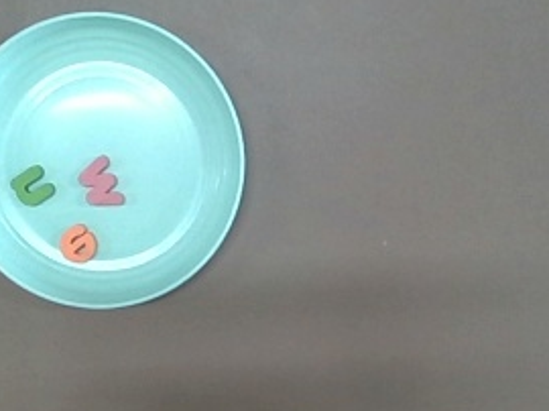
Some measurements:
Tell me how far into the scene the green plate at (186, 96) sits, measured from the camera. Report lengths in mm.
542

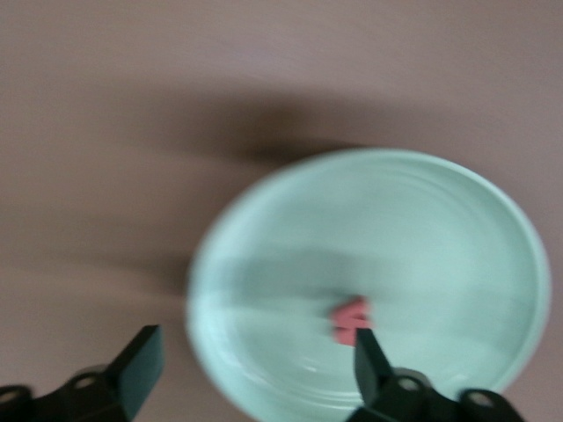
Tell me how far into the scene the green plate at (422, 220) sits, measured from the camera. Report lengths in mm.
192

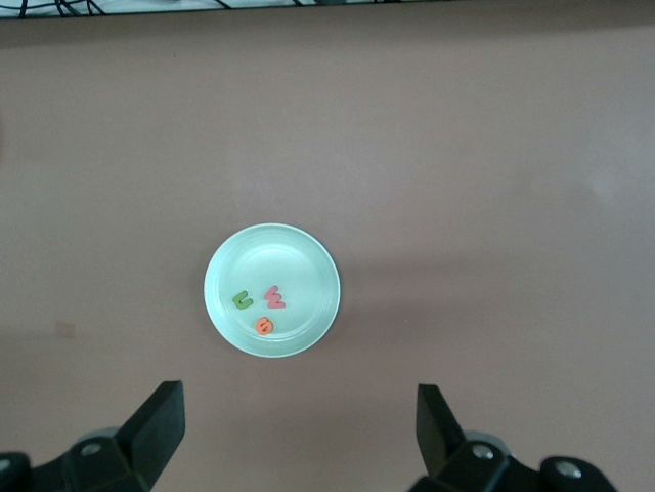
Tell me how far into the scene the green plate at (220, 277) sits, measured from the camera. Report lengths in mm.
587

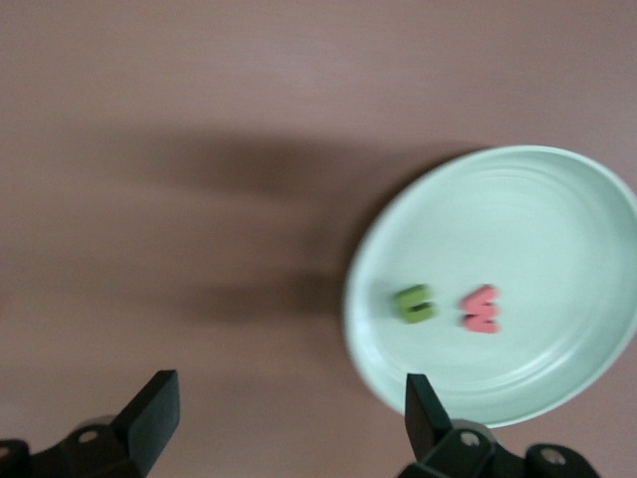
Tell me how far into the scene the green plate at (498, 229) sits, measured from the camera. Report lengths in mm.
249

